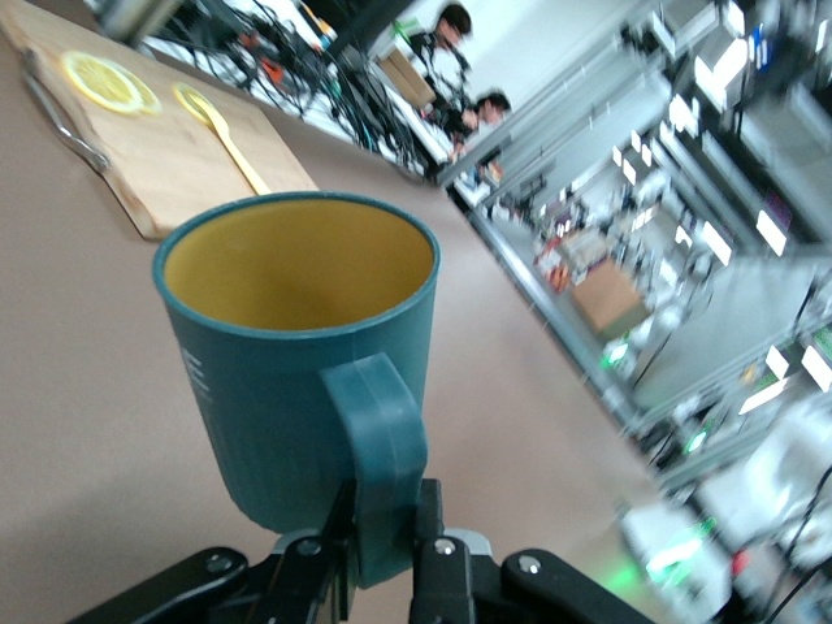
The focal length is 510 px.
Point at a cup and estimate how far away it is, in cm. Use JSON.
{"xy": [295, 293], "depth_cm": 19.6}
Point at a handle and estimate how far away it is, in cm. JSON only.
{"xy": [377, 406], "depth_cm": 12.6}
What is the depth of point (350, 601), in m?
0.138
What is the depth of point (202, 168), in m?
0.468
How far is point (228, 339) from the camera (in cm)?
12.3
